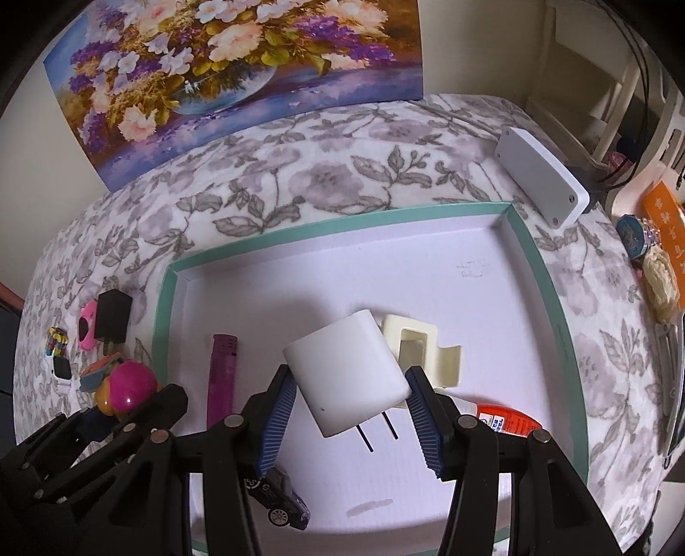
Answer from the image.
Between the purple lighter at 223,377 and the white plug charger at 343,372, the distance is 110 mm.
The estimated distance from the glue bottle at 505,421 to the box floor at 428,274 is 116 mm.
Judging by eye, the purple lighter at 223,377 is 165 mm from the camera.
The camera depth at the box floor at 428,274 is 187 mm.
A straight line from the cream plastic holder at 420,347 to the dark toy car at 278,496 would be 120 mm long.
Between the white slab at 544,180 and the cream plastic holder at 420,347, the one lying at greater depth is the white slab.
